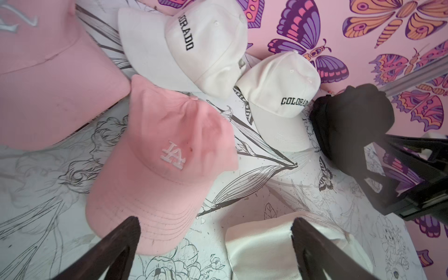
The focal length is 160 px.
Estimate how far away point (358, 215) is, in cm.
40.4
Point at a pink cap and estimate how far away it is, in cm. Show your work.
Pixel: (175, 150)
Endpoints: (111, 154), (209, 190)
Apparent span = √((209 - 111)² + (190 - 154)²) = 104 px
Physical span ≈ 13.2 cm
Distance = focal length · physical span / apparent span = 160 · 13.2 / 104 = 20.3 cm
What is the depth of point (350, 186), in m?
0.433
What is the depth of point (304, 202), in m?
0.335
